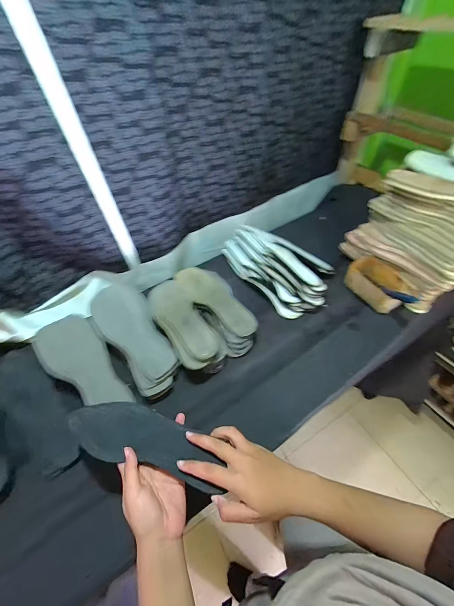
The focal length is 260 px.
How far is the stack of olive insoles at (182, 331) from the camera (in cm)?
57.1
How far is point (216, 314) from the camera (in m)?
0.586
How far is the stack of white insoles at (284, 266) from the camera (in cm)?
68.9
